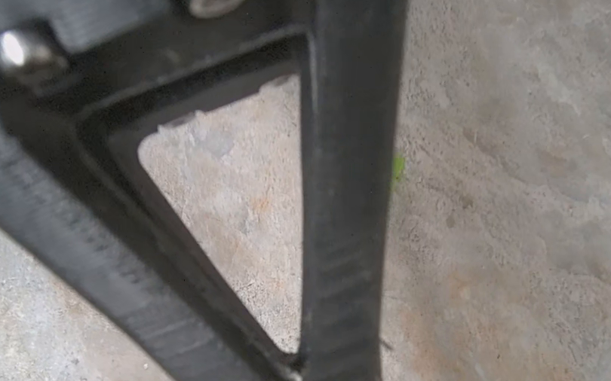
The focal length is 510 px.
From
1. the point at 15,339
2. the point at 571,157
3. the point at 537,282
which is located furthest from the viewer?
the point at 571,157

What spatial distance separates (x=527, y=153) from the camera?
10.72 inches

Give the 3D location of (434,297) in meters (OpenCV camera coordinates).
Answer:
(0.062, 0.050, 0.240)

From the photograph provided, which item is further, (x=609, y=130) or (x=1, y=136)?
(x=609, y=130)

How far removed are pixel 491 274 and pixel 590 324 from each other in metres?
0.054

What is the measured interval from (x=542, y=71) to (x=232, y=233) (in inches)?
7.40

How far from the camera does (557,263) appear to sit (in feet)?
0.822

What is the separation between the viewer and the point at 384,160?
6.4 centimetres

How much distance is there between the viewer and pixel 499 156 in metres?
0.271

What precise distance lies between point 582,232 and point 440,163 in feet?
0.262

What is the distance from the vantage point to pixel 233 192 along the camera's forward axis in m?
0.254

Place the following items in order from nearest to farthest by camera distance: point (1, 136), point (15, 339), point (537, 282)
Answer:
point (1, 136)
point (15, 339)
point (537, 282)

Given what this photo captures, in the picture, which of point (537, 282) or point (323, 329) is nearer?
point (323, 329)

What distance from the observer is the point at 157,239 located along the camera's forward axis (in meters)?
0.070

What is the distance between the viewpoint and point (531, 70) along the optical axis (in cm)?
29.1

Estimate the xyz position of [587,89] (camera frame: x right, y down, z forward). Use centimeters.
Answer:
(15.4, -4.9, 28.9)

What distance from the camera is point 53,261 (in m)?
0.064

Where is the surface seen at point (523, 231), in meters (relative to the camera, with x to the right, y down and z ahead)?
(0.110, 0.021, 0.256)

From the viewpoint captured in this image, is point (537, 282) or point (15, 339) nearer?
point (15, 339)

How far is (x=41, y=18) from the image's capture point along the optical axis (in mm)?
56

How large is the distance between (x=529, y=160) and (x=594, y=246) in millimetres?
53

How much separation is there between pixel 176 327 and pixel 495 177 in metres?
0.231

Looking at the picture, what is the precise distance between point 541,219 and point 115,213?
0.791ft
